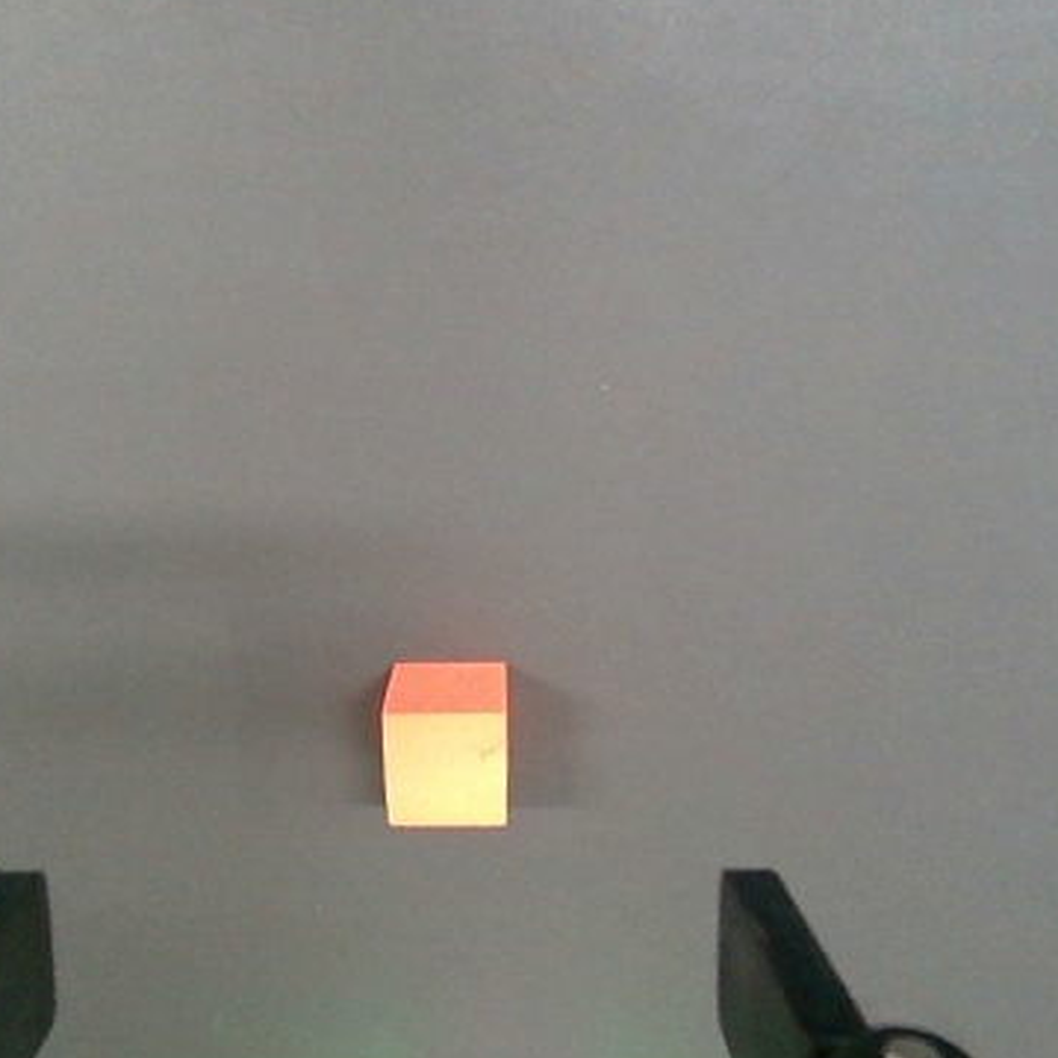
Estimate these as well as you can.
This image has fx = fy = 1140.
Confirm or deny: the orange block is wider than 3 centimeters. Yes
